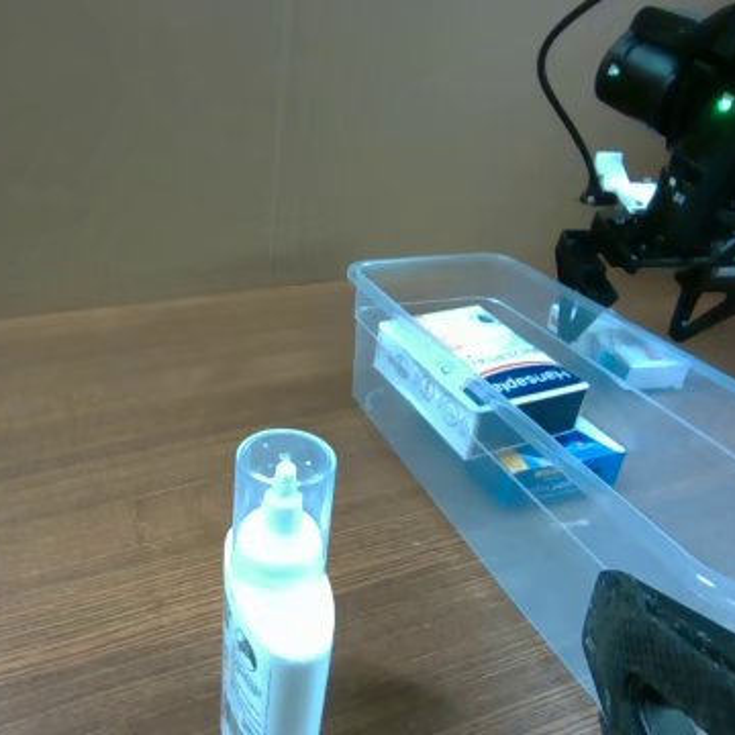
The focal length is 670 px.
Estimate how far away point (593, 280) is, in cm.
47.7
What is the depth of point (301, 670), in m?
0.185
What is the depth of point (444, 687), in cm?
28.4
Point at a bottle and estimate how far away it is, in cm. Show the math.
Position in the image: (284, 466)
Opposite edges: (224, 581), (326, 583)
Size in pixels = sqrt((326 - 224)^2 + (583 - 581)^2) = 102 px
Real size ≈ 3.0 cm
Depth = focal length * real size / size in pixels = 670 * 3.0 / 102 = 19.7 cm
